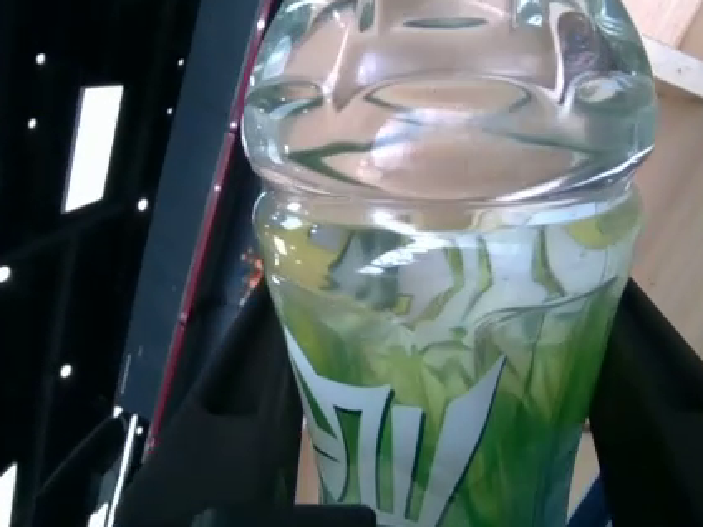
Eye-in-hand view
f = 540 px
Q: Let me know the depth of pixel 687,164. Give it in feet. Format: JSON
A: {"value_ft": 1.1}
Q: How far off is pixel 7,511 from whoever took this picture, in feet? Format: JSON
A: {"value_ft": 10.7}
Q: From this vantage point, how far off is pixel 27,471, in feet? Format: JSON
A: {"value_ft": 10.9}
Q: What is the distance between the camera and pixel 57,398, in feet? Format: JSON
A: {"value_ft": 11.1}
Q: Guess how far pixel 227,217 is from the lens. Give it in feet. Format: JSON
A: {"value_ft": 6.6}
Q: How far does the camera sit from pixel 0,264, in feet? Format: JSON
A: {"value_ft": 8.9}
